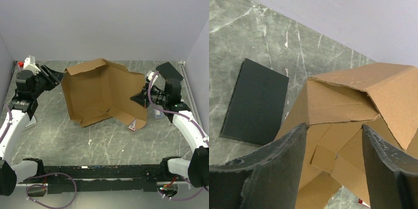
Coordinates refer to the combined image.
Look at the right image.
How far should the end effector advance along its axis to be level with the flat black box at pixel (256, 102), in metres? 0.153
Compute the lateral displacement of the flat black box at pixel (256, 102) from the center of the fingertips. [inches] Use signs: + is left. +6.4
